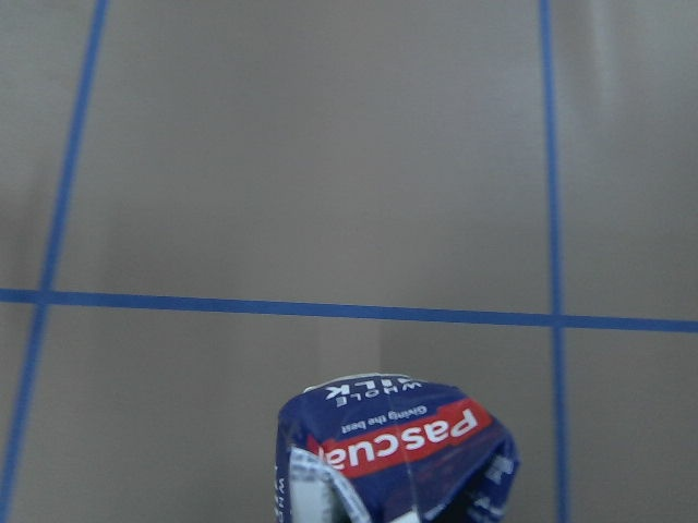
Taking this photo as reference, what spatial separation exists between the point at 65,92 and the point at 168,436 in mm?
282

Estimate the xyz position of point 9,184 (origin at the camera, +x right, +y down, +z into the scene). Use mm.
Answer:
(-258, -61, 383)

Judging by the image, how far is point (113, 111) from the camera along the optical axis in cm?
40.7

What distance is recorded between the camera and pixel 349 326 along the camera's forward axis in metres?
0.399

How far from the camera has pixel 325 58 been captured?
0.444 m

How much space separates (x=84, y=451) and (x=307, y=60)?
35.3 centimetres

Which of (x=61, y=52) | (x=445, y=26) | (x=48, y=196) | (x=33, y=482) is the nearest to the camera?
(x=33, y=482)

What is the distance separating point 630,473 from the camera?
16.04 inches

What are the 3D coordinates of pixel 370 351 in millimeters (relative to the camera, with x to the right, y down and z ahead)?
(16, 68, 397)

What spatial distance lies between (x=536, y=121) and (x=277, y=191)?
9.61 inches

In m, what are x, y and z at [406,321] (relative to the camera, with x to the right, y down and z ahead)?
(0.045, 0.046, 0.406)

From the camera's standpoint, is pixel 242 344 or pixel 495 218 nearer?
pixel 242 344

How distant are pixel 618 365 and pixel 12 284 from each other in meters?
0.480

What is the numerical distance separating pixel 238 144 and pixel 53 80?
0.154m

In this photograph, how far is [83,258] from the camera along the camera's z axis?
14.96 inches

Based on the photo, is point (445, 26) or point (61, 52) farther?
point (445, 26)

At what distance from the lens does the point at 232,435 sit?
370 millimetres

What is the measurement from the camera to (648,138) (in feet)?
1.560

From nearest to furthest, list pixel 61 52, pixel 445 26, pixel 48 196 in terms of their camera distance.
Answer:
pixel 48 196
pixel 61 52
pixel 445 26

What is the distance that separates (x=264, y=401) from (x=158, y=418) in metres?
0.076

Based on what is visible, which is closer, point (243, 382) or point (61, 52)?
point (243, 382)

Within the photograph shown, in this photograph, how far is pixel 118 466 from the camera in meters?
0.355

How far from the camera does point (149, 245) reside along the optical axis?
389 mm
